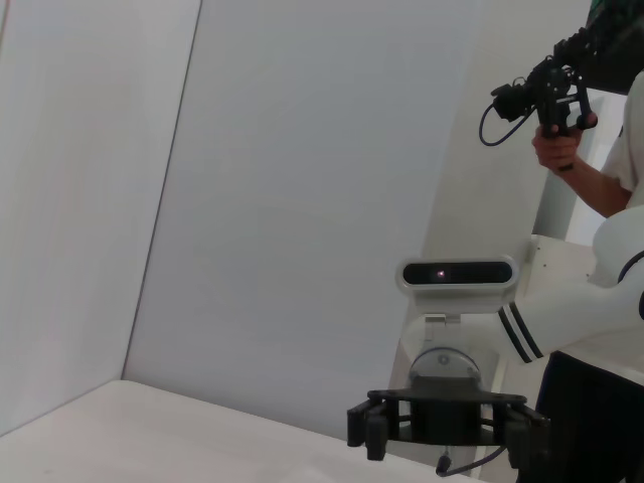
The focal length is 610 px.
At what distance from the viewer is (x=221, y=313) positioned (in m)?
0.925

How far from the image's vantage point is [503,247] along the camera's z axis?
77.03 inches

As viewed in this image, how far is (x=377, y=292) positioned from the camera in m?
0.904

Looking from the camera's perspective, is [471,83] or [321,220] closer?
[321,220]

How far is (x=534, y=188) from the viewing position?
6.341 ft

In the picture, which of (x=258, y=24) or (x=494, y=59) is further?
(x=494, y=59)

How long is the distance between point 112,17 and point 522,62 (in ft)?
5.048

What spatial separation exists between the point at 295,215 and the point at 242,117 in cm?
16.9

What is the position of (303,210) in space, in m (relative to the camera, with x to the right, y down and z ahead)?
(-0.018, -0.051, 0.919)

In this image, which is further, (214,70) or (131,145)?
(214,70)

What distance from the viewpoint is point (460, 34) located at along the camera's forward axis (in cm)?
89.1

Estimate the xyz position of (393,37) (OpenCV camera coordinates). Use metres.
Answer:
(0.114, -0.302, 0.899)

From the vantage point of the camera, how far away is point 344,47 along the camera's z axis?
0.906 meters

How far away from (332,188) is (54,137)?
404mm

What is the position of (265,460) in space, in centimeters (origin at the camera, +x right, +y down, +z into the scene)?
(-6.2, 26.5, 75.8)

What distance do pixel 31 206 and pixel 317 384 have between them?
475 millimetres

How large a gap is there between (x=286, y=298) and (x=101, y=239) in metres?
0.278

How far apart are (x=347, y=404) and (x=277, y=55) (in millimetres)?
527

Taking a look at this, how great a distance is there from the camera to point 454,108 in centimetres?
89.7

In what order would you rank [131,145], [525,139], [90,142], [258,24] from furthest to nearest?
1. [525,139]
2. [258,24]
3. [131,145]
4. [90,142]

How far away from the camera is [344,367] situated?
90.7 cm

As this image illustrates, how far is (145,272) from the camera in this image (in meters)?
0.939

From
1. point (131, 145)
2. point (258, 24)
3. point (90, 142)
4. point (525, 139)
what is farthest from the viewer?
point (525, 139)
